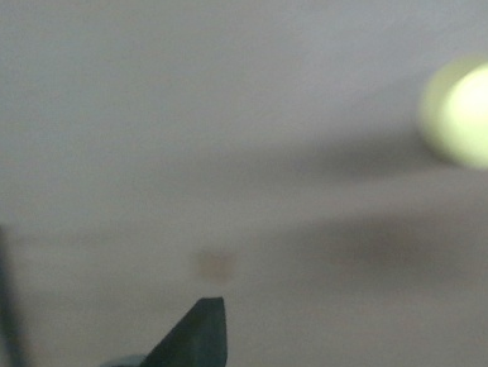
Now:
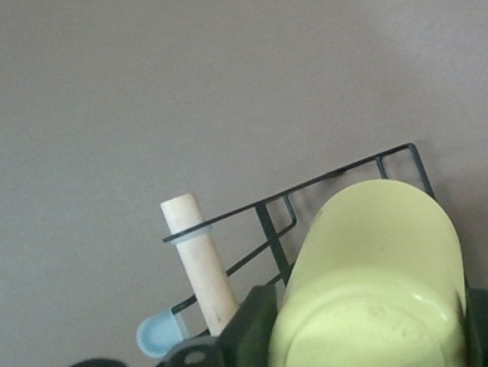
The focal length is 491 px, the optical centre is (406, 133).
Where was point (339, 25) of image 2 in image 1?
out of view
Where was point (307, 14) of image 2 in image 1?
out of view
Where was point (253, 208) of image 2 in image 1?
out of view
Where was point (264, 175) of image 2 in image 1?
out of view
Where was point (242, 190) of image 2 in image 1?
out of view
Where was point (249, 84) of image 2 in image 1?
out of view
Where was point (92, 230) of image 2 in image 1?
out of view
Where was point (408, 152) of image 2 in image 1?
out of view
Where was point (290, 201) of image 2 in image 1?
out of view
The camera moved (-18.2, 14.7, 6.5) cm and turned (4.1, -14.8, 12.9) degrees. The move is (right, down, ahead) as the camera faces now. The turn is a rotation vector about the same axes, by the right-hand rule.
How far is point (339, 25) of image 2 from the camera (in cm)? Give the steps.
In image 1: out of view, so can't triangulate
Depth ~ 36.2 cm
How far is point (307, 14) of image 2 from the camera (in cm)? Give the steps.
In image 1: out of view, so can't triangulate
Depth ~ 36.7 cm
